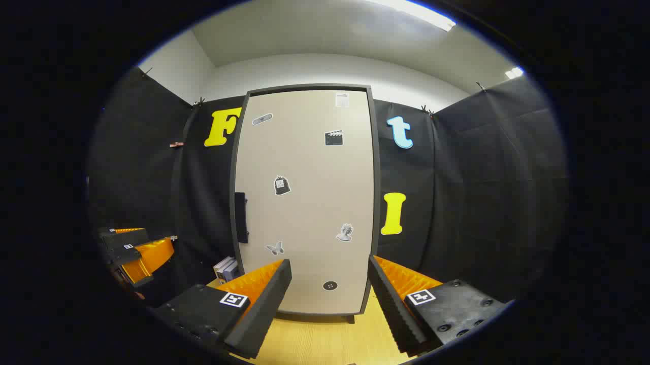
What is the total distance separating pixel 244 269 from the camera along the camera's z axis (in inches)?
14.73

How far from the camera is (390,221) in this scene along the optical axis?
3.624 ft

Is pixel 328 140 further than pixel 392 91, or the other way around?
pixel 392 91

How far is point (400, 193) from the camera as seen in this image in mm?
1117

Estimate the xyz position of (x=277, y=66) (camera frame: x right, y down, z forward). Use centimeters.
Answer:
(-45.7, -127.9, 108.5)

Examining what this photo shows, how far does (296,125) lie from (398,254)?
1.23 m

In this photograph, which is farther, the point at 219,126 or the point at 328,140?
the point at 219,126

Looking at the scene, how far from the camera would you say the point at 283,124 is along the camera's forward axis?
1.325ft

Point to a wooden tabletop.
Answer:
(325, 339)

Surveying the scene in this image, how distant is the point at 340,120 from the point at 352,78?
128.4 cm

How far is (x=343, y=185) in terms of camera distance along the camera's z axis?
39.1cm

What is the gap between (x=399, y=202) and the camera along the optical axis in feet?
3.65

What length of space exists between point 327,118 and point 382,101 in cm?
112.5

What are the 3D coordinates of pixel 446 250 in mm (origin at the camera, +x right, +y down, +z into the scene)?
(875, 526, 860)

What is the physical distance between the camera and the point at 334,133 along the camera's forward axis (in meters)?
0.40

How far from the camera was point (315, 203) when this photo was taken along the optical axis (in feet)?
1.27

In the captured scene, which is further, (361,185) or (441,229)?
(441,229)

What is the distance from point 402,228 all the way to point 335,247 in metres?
0.92

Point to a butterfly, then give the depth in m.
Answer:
(275, 249), 0.382 m
